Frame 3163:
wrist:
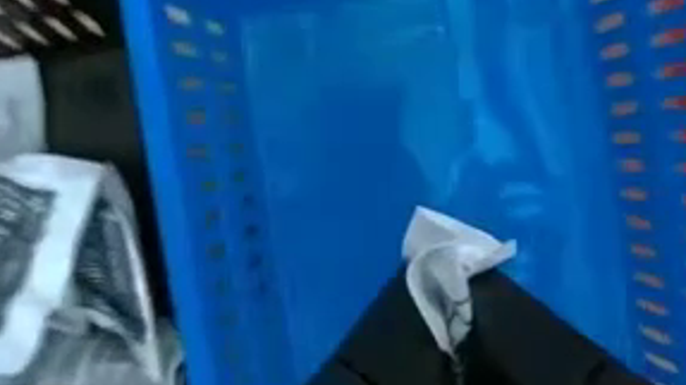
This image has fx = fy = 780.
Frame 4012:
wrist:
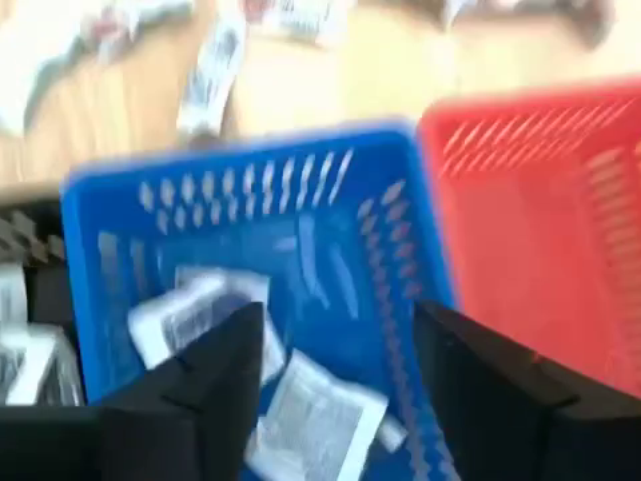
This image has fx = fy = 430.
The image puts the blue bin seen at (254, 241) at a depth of seven inches.
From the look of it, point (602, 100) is six inches from the camera.
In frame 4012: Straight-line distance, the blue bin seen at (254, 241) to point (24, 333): four inches.
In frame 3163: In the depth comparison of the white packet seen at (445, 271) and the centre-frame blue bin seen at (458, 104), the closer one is the white packet.
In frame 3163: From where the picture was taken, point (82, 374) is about seven inches away.
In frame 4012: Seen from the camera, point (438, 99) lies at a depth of eight inches.
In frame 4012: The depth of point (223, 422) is three inches.
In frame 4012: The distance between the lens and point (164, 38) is eight inches.
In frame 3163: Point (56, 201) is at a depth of seven inches.
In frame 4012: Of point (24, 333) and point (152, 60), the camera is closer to point (24, 333).
